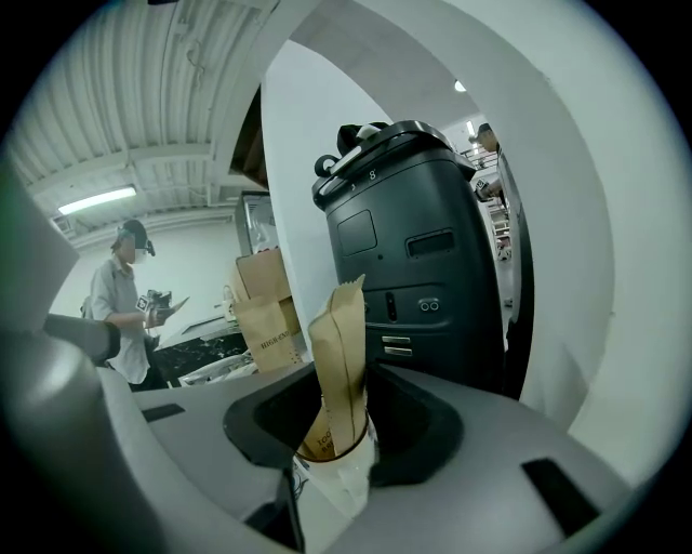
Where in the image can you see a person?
[121,308]

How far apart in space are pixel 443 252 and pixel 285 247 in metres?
0.635

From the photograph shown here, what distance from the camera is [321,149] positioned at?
865 mm

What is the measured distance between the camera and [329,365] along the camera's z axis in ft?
0.271

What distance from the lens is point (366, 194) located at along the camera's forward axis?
18.22 inches

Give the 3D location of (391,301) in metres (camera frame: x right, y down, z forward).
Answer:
(0.133, 0.065, 0.474)

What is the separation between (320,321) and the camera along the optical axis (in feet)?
0.267

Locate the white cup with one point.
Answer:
[338,480]

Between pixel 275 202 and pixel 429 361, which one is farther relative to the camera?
pixel 275 202

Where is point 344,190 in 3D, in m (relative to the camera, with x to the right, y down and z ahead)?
(-0.010, -0.305, 0.520)

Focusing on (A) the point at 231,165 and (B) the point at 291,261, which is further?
(A) the point at 231,165

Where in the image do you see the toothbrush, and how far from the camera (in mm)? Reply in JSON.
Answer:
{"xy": [341, 358], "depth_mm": 83}

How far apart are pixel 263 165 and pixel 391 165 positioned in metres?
2.182

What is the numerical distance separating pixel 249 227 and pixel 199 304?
6.659 ft

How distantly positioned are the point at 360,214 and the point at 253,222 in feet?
4.347

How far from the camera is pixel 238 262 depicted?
0.661 m

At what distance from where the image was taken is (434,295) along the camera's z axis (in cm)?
39.3

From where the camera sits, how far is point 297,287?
0.710 meters

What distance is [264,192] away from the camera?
4.779 feet

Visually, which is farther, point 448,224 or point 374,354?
point 374,354
